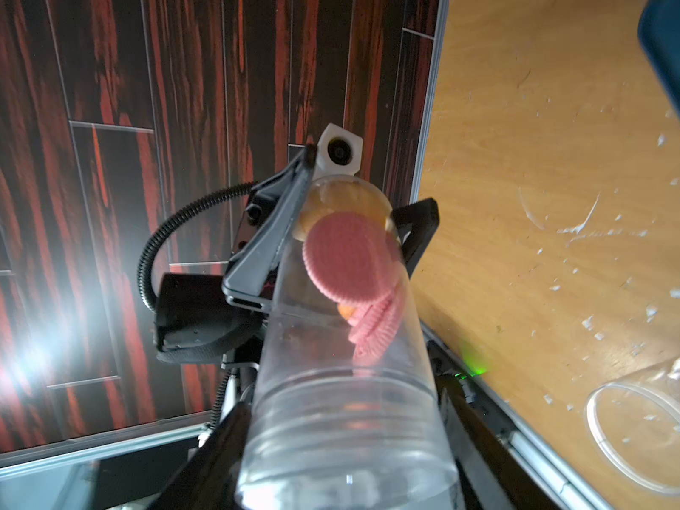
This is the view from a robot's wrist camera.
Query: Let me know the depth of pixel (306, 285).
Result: 10.4 cm.
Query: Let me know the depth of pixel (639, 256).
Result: 27.3 cm.
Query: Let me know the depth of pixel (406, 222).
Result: 15.7 cm.
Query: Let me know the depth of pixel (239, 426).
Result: 9.0 cm.
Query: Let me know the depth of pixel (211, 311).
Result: 21.5 cm.
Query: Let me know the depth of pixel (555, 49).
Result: 33.7 cm.
